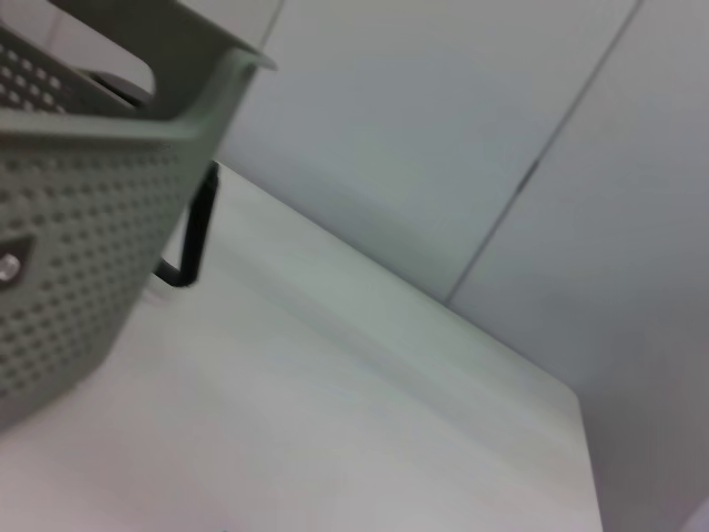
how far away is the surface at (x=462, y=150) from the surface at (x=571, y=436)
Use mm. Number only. 374
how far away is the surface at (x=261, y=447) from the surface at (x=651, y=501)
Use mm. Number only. 675
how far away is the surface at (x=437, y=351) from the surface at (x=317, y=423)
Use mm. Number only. 289
